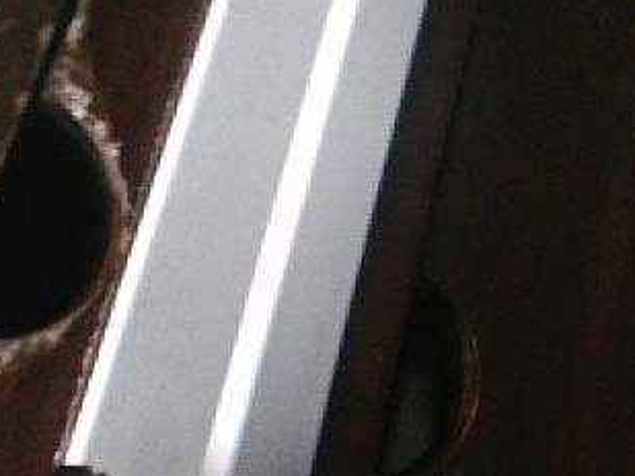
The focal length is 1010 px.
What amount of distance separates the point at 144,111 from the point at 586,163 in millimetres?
101

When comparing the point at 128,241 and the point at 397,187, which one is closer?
the point at 128,241

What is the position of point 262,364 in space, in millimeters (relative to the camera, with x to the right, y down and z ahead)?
(-7, 17, 132)

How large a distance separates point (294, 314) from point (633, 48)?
135 mm

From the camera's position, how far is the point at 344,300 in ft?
0.464

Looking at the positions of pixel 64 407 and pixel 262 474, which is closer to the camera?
pixel 262 474

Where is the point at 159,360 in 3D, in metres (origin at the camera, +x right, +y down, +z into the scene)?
(-0.022, 0.017, 0.142)

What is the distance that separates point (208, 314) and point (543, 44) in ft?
0.356

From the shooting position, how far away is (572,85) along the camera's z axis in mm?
221

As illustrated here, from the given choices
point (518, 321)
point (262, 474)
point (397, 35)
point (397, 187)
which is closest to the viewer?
point (262, 474)

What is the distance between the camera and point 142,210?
0.531 ft

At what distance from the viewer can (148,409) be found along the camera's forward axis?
0.140m

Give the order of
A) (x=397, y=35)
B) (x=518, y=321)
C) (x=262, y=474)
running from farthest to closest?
(x=518, y=321)
(x=397, y=35)
(x=262, y=474)

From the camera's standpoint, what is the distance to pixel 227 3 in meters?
0.160

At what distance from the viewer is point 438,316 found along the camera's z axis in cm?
19.0

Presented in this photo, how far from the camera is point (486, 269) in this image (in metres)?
0.198

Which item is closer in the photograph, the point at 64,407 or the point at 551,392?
the point at 64,407

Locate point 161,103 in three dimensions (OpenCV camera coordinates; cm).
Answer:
(-2.6, -2.2, 16.7)

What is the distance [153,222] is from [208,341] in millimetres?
19

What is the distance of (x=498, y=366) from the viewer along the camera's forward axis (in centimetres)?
19.6

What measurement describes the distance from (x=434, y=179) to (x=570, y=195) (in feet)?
0.136

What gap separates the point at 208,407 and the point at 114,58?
0.198 ft

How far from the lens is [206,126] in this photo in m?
0.154
